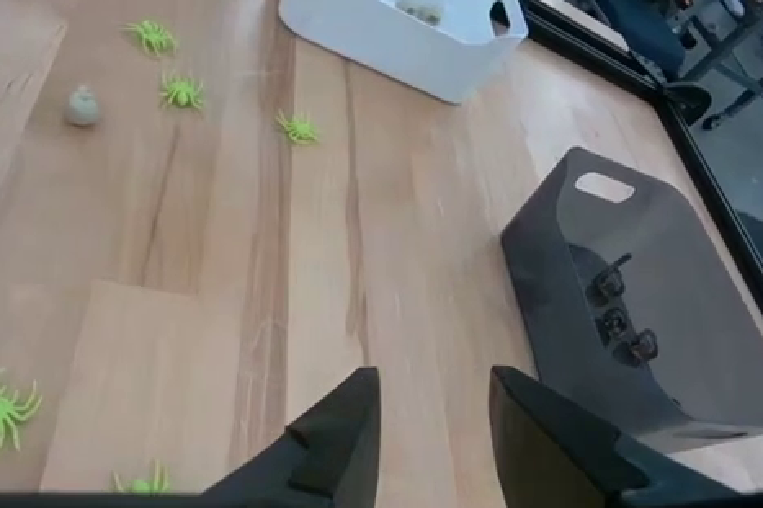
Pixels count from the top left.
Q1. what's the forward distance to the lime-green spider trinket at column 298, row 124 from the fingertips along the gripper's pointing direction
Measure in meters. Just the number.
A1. 0.284

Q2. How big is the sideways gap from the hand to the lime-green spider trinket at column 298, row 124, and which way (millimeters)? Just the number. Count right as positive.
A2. -69

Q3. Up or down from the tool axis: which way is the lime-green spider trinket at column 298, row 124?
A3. up

